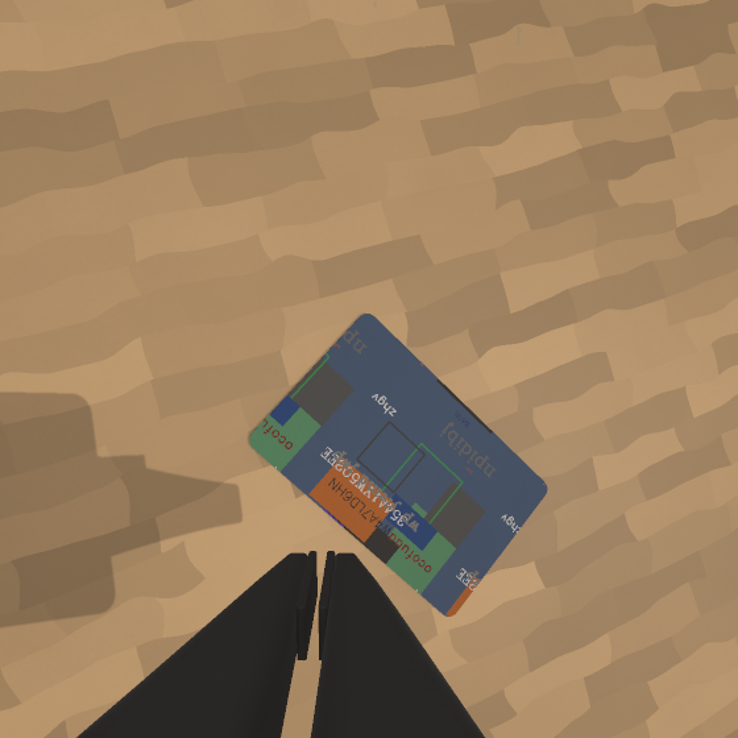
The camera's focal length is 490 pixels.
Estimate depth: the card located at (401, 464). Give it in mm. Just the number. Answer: 154
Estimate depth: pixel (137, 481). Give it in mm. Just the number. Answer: 137
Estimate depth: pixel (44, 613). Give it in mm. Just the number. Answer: 130
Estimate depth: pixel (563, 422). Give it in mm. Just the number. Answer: 168
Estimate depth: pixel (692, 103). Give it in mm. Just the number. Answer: 187
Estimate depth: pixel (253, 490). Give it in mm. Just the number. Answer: 144
